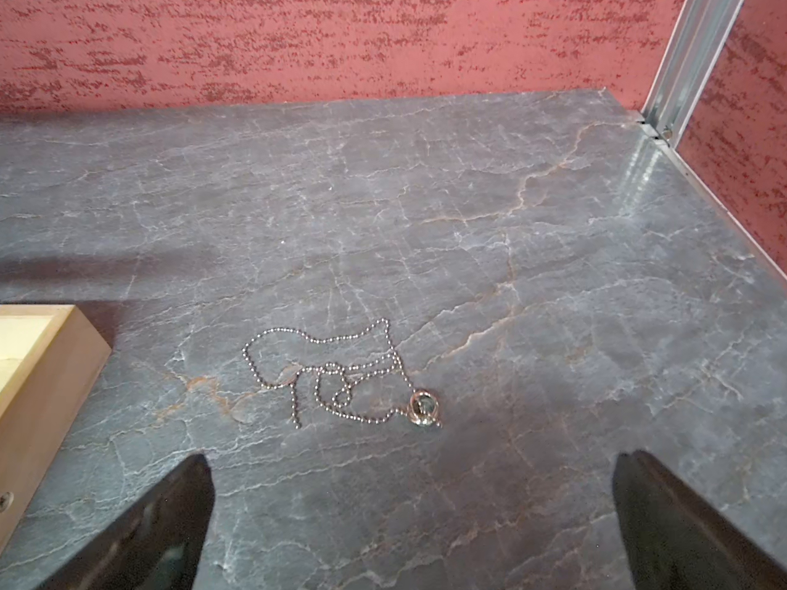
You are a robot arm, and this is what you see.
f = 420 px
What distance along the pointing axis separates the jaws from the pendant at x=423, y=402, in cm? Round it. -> 9 cm
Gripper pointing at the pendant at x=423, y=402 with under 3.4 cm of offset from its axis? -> no
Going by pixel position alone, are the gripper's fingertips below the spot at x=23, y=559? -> no
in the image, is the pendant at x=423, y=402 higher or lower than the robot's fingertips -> higher
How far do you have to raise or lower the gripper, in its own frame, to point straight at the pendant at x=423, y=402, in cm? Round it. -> 8 cm down
